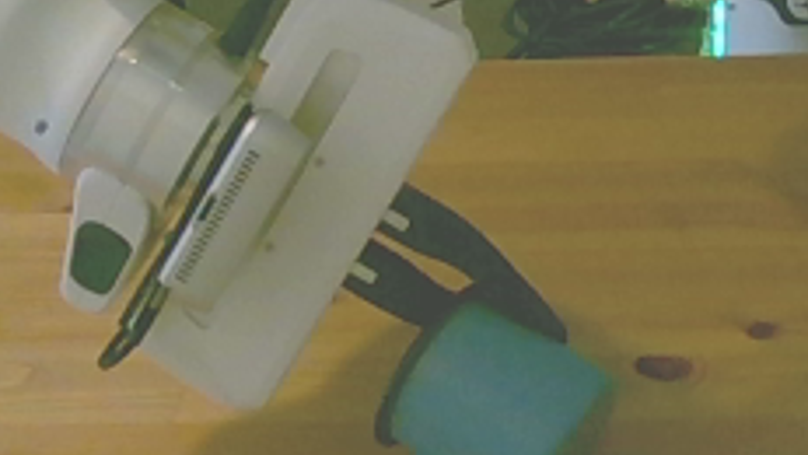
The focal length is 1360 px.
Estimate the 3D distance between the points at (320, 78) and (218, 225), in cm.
8.0
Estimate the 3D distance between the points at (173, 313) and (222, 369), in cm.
3.3
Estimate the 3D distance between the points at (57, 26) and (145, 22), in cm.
3.9
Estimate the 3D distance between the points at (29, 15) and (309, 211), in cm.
13.6
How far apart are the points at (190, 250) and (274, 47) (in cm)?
9.7
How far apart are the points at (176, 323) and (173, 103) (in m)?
0.107
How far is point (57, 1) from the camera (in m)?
0.547
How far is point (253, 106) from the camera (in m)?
0.571
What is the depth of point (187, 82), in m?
0.553
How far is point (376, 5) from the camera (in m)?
0.561
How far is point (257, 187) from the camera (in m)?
0.584
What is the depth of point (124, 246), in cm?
57.0
